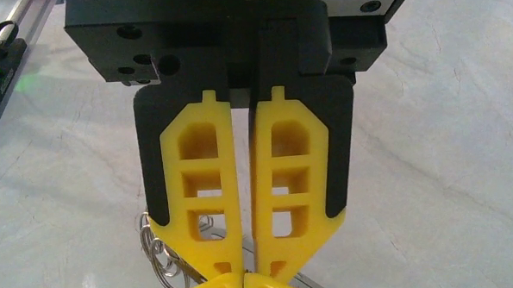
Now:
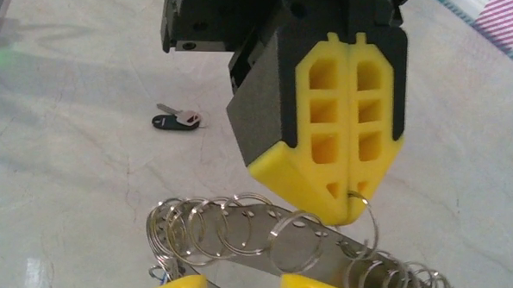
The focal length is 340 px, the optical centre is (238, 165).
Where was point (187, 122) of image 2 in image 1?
hidden
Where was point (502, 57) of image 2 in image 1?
out of view
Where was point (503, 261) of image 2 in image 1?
out of view
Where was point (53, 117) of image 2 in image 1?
[69, 138]
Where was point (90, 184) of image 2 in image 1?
[99, 208]
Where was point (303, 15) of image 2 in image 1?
moved
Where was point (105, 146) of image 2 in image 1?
[117, 166]
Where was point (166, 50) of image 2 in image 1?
moved
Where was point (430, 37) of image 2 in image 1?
[495, 19]
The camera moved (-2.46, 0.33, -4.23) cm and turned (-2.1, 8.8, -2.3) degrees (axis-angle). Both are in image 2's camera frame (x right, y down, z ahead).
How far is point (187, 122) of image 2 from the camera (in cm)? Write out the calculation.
Same point in image 1: hidden, so can't triangulate
Depth ≈ 34.9 cm
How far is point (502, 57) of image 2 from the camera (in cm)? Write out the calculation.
Same point in image 1: out of view, so can't triangulate
Depth ≈ 49.9 cm
